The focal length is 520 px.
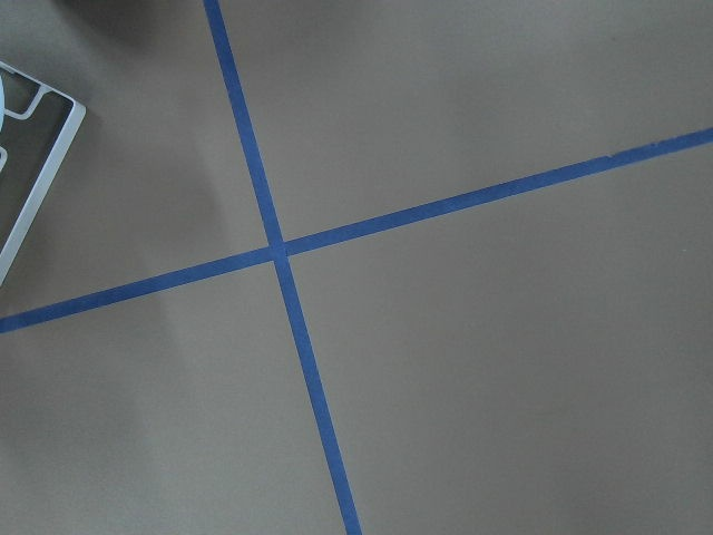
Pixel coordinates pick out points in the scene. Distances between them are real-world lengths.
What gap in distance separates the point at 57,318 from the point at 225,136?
16.7 cm

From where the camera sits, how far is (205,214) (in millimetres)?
350

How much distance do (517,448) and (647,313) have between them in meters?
0.129

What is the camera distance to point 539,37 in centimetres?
35.6

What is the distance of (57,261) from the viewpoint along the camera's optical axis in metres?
0.348

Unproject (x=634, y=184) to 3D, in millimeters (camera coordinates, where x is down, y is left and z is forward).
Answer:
(-59, -191, 357)

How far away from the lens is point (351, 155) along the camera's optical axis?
353mm

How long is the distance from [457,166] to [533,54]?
94mm

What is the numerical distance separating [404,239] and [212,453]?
0.640ft

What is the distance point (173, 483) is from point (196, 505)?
22 mm

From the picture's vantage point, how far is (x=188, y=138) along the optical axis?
350 mm

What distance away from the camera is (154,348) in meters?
0.350

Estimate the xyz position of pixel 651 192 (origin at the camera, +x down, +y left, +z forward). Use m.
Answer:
(-0.054, -0.203, 0.357)

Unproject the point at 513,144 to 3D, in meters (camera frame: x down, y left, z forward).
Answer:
(-0.087, -0.107, 0.355)

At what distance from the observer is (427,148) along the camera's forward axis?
13.93 inches

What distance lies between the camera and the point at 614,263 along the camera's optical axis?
357 millimetres

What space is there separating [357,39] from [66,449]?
34.0 cm

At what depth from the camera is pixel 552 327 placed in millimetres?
356
